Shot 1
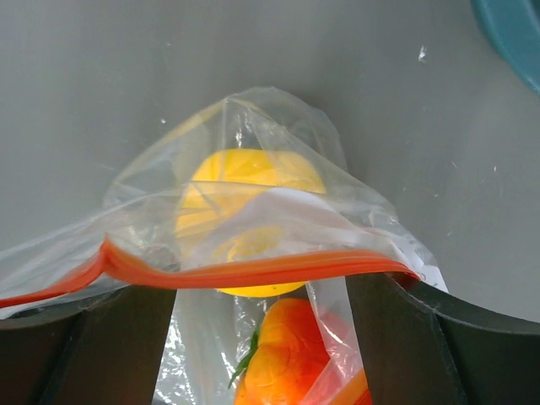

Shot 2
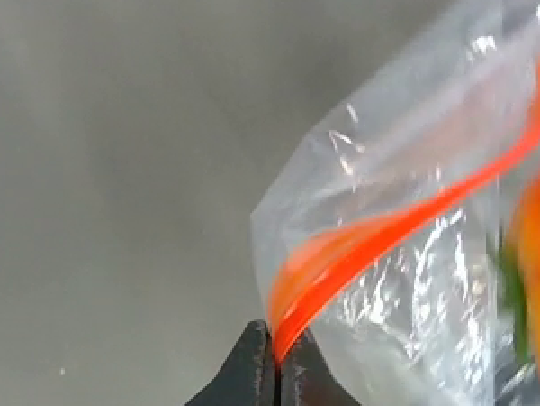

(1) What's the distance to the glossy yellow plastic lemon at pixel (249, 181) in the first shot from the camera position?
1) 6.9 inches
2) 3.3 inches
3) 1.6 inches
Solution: 1)
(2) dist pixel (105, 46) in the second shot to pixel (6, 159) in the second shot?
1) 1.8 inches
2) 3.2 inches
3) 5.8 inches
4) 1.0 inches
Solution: 1)
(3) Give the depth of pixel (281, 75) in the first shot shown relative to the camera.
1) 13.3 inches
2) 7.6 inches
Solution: 2)
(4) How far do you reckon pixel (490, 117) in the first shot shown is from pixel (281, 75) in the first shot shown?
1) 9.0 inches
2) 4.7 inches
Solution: 2)
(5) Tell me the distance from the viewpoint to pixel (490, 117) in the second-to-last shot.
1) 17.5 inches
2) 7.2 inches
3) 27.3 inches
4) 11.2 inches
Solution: 2)
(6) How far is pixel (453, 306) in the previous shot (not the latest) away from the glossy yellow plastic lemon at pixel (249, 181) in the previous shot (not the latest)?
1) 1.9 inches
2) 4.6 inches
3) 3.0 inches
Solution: 2)
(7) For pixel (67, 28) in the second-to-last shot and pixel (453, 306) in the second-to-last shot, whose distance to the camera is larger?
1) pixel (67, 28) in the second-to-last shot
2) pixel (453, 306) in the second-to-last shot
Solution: 1)
